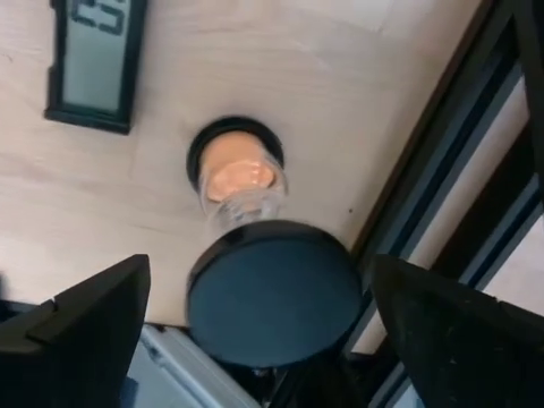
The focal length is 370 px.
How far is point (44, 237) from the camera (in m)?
0.20
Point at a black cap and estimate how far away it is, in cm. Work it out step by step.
Position in the image: (273, 299)
Edge pixels: (188, 293), (360, 293)
Size in the image = 360 − 188 = 172 px
True size ≈ 4.9 cm
Distance = focal length × true size / size in the image = 370 × 4.9 / 172 = 10.5 cm
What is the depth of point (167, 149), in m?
0.18
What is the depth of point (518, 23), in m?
0.14
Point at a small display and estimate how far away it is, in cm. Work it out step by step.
Position in the image: (100, 24)
Edge pixels: (56, 57), (137, 67)
Size in the image = √((137 − 56)² + (67 − 57)²) = 82 px
True size ≈ 3.2 cm
Distance = focal length × true size / size in the image = 370 × 3.2 / 82 = 14.4 cm
